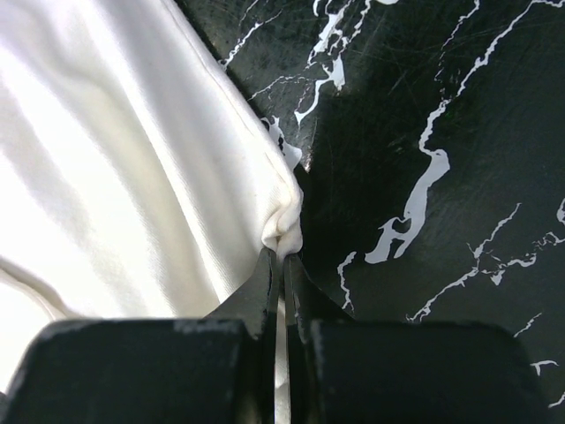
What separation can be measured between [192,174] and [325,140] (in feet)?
0.180

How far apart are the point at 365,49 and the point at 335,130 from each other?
0.028 meters

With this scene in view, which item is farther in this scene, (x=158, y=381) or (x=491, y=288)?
(x=491, y=288)

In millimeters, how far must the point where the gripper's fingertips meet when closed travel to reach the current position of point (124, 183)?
77

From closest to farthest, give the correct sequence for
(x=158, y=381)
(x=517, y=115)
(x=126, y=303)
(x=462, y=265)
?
(x=158, y=381) → (x=517, y=115) → (x=462, y=265) → (x=126, y=303)

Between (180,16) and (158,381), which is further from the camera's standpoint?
(180,16)

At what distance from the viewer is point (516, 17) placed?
0.100 meters

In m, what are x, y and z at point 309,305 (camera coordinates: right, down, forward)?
(0.006, 0.023, 0.087)

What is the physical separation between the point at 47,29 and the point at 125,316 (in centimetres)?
13.7

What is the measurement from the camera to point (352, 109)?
0.121 m

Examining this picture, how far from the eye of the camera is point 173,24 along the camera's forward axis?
0.401 ft

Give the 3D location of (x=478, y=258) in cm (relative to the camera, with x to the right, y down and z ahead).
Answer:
(7.4, 1.6, 13.2)

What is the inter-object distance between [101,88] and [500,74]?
14.5 centimetres

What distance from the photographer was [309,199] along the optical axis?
0.455 ft

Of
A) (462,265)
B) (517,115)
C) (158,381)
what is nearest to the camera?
(158,381)

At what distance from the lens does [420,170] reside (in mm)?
124

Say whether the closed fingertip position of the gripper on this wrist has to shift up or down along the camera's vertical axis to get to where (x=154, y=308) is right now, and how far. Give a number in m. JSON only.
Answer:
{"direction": "down", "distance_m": 0.029}

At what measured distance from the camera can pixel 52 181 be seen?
0.164 m

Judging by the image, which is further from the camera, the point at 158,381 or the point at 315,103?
the point at 315,103

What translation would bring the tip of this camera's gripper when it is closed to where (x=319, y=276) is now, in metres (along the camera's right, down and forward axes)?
(0.016, 0.007, 0.003)

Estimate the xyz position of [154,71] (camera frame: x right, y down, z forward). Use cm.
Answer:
(-5.0, -5.5, 13.0)

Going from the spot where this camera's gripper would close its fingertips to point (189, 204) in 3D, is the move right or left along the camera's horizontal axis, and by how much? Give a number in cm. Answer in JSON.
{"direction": "left", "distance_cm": 3.8}

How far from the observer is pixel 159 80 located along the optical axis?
0.131 meters

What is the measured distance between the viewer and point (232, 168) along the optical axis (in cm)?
13.9

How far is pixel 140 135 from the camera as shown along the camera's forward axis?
14.3cm

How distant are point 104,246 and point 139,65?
0.090 m
